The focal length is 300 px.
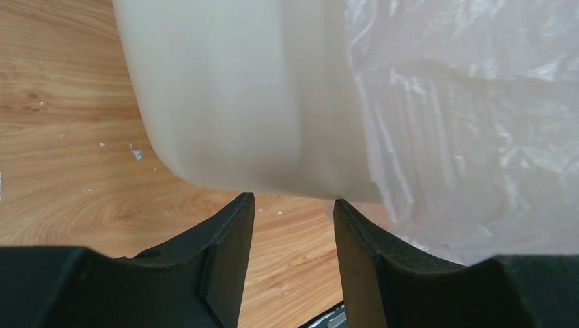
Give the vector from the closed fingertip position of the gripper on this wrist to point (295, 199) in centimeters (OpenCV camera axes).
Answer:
(0.1, 2.3, 22.2)

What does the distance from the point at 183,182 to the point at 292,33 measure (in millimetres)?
207

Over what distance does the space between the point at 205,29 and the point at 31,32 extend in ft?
0.660

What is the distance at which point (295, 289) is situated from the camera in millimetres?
354

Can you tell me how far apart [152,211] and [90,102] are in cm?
10.9

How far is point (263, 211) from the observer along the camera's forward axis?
0.341m

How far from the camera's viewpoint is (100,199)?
248 mm

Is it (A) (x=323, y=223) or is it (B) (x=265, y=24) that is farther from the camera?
(A) (x=323, y=223)

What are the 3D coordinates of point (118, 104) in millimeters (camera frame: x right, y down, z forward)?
(-160, -57, 265)

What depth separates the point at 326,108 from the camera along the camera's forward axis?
0.138 metres

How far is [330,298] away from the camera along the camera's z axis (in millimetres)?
384

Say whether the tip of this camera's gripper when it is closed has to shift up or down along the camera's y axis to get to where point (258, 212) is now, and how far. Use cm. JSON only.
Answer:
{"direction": "down", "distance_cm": 3.4}

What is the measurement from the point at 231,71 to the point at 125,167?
17.6 centimetres

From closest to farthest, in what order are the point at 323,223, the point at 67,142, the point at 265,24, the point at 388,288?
the point at 388,288
the point at 265,24
the point at 67,142
the point at 323,223

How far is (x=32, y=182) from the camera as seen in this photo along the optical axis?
223 millimetres

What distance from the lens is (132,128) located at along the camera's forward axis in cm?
27.0

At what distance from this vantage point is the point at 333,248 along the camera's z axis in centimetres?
39.8

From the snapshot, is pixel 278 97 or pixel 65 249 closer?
pixel 65 249

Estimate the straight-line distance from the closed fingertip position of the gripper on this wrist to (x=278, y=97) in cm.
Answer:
5.3

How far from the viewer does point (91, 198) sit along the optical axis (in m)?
0.244

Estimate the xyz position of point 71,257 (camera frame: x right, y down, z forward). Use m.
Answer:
(-0.026, 0.010, 0.034)

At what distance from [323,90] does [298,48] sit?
0.022m

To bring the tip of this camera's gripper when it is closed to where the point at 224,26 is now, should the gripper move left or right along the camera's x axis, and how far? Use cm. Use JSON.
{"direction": "left", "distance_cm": 3.2}

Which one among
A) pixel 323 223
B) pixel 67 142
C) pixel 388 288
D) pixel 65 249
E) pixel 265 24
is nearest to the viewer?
pixel 65 249

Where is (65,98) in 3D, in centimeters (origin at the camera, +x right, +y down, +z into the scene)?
(-19.1, -5.7, 24.2)

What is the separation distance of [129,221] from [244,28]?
0.207 meters

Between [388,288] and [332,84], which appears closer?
[388,288]
